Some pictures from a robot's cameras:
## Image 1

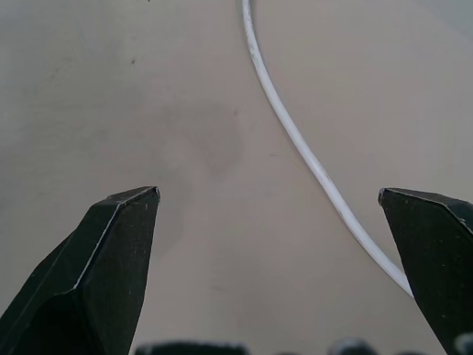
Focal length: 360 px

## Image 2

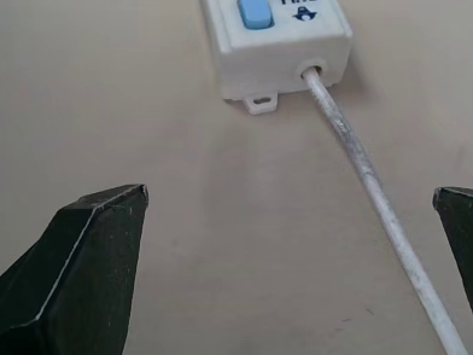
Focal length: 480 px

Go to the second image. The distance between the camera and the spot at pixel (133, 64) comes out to 23 cm.
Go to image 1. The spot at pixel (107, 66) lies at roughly 22 cm from the camera.
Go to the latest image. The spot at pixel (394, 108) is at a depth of 22 cm.
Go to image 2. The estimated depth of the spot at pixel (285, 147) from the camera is 21 cm.
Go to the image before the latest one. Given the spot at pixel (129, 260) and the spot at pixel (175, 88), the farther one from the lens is the spot at pixel (175, 88).
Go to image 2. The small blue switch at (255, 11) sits 19 cm from the camera.
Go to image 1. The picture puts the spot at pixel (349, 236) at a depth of 21 cm.
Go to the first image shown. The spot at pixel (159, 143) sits 21 cm from the camera.
